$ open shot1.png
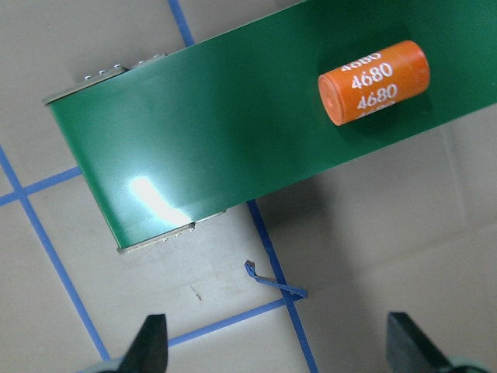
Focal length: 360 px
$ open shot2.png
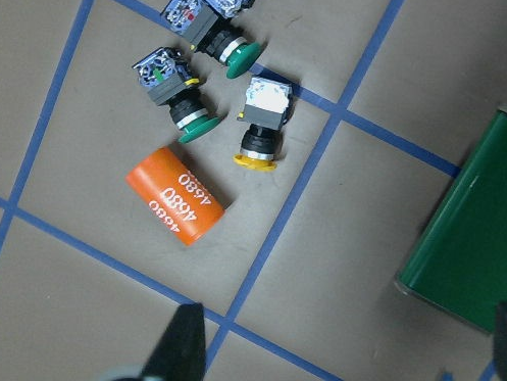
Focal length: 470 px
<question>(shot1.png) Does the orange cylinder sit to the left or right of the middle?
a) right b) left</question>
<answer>a) right</answer>
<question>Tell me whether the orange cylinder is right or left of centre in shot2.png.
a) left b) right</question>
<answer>a) left</answer>
